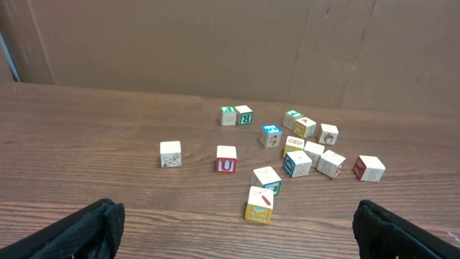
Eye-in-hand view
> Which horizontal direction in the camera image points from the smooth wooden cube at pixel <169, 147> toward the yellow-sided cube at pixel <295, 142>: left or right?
right
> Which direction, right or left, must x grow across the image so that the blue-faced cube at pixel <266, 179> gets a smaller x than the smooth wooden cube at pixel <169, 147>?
left
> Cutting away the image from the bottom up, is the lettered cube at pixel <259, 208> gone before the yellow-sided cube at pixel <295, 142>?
yes
